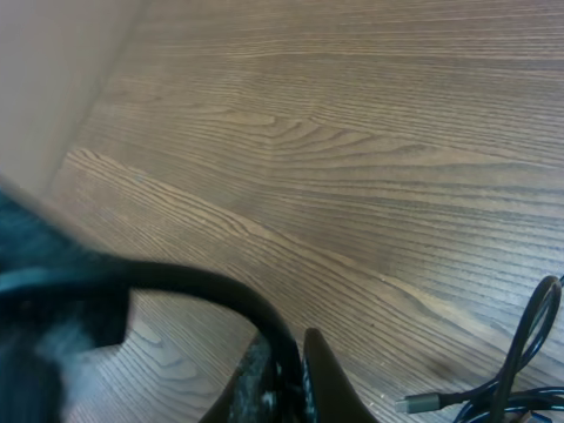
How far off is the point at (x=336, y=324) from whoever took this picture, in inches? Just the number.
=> 12.7
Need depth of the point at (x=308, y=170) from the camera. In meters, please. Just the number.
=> 0.395
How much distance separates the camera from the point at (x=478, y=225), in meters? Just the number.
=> 0.285
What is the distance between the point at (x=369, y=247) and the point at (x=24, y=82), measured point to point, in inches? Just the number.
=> 26.2
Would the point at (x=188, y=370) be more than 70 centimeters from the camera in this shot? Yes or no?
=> no
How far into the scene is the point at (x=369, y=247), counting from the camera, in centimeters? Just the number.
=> 32.9
